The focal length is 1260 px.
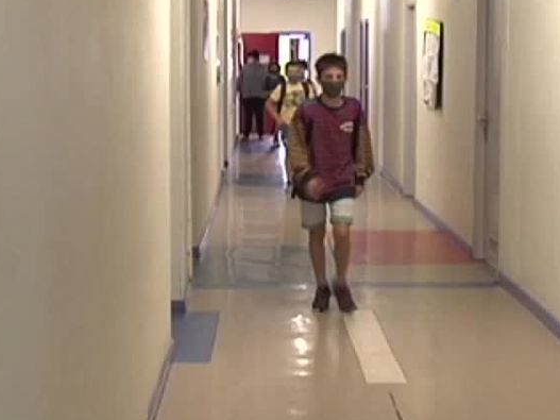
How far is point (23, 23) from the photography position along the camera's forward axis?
86.5 inches

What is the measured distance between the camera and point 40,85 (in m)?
2.34

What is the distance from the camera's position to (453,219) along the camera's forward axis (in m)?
9.71

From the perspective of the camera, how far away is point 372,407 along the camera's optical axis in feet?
16.3

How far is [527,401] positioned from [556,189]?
1.60 m

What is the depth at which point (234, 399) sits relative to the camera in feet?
16.8

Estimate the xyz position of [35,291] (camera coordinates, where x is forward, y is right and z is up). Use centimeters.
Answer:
(234, -44, -15)

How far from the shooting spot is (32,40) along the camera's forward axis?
227 centimetres

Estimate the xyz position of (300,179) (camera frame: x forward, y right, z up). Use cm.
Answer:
(672, 11, 16)

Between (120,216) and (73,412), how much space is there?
3.02 ft

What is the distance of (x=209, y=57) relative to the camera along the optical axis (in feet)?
33.5

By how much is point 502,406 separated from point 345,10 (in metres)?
16.6

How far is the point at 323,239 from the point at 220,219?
13.3ft

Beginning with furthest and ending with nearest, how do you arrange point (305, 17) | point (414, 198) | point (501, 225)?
point (305, 17)
point (414, 198)
point (501, 225)

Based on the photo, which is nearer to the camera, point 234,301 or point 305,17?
point 234,301

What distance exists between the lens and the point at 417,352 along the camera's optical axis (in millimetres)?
5927

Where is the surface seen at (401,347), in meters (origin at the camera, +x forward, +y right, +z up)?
(6.04, 0.58, -0.66)

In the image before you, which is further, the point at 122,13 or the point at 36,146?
the point at 122,13

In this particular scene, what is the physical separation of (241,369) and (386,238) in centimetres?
435

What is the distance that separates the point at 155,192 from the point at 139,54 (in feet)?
2.82

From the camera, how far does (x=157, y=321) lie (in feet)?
16.5

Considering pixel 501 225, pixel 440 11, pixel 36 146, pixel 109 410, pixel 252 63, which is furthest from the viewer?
pixel 252 63

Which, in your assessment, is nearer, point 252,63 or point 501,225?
point 501,225
